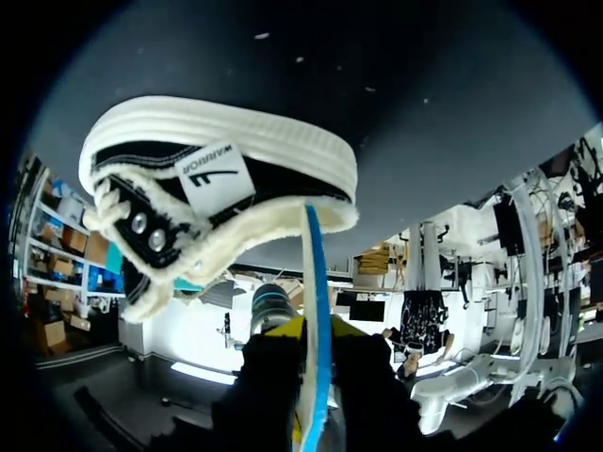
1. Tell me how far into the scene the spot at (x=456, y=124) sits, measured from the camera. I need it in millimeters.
84 millimeters
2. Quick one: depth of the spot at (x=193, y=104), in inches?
3.3 inches
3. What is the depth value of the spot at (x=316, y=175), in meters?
0.110 meters
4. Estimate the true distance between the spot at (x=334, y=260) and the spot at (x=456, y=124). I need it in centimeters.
46.0 centimeters
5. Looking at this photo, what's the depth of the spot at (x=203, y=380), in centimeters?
274.2 centimeters
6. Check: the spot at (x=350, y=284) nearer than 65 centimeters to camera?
no
